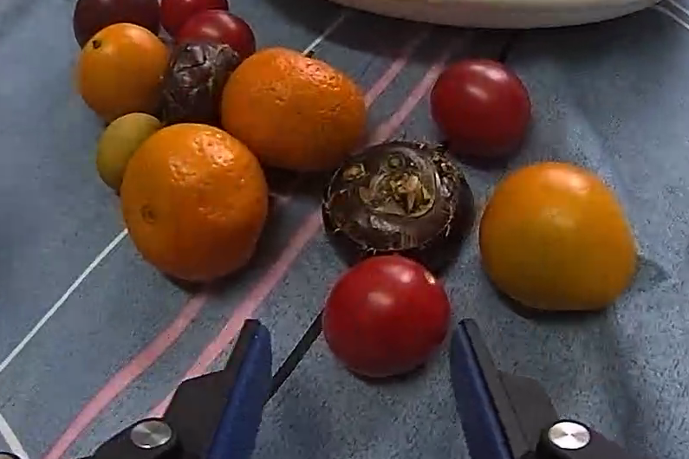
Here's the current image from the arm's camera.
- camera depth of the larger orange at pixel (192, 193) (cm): 12.8
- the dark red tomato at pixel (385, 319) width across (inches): 1.1
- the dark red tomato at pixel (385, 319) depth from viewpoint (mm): 116
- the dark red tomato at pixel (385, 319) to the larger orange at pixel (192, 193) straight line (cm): 5.6
